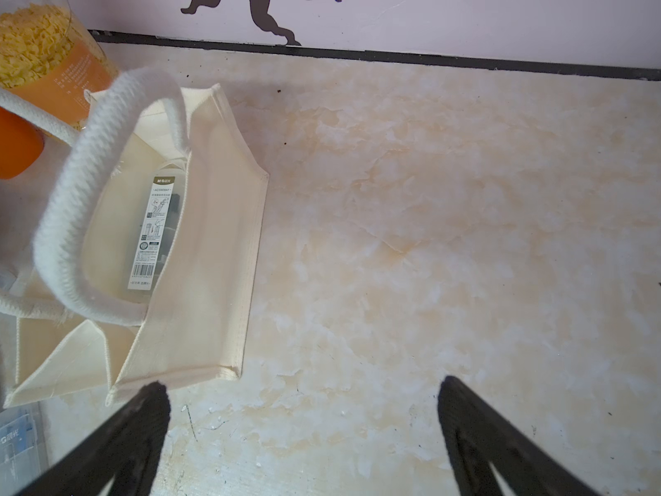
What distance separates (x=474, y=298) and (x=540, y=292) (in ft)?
0.238

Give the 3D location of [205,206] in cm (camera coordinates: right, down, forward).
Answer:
(-10.7, -3.3, 22.5)

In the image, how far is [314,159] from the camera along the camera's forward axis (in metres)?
0.380

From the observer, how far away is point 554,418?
1.004 ft

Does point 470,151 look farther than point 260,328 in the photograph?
Yes

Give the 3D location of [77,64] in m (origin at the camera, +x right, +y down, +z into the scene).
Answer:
(-0.310, -0.210, 0.306)

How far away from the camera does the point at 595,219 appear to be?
1.193 ft

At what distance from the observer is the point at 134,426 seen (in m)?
0.074

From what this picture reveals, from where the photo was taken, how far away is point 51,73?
28.5 cm

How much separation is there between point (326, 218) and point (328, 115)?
5.95 inches

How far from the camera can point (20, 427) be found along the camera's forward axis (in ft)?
0.892

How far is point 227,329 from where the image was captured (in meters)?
0.294

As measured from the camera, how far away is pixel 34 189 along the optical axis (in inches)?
14.09

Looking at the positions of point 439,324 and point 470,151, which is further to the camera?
point 470,151

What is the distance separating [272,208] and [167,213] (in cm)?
12.9

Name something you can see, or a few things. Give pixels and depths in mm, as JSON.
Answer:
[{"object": "cream canvas bag", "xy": [200, 267], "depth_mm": 226}]

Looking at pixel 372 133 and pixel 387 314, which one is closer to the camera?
pixel 387 314

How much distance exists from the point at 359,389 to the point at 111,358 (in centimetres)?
23.1
